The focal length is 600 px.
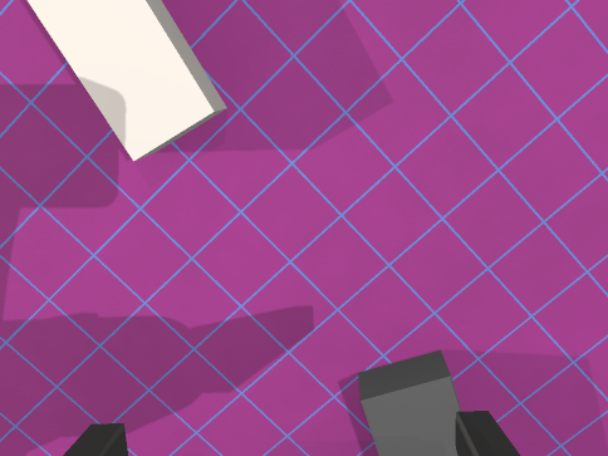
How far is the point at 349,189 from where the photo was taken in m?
0.246

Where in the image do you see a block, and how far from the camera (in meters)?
(420, 446), 0.244 meters

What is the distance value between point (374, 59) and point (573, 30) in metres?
0.077

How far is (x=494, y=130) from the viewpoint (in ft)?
0.779

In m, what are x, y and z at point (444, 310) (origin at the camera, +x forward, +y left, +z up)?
(0.257, -0.061, -0.036)

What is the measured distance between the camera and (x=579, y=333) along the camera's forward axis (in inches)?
10.09

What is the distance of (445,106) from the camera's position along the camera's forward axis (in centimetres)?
23.6

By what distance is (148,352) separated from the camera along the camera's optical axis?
267mm

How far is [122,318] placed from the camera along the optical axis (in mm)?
264

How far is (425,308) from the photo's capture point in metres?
0.257

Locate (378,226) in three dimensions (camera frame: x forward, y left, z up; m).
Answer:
(0.249, -0.031, 0.001)

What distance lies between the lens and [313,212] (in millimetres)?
249
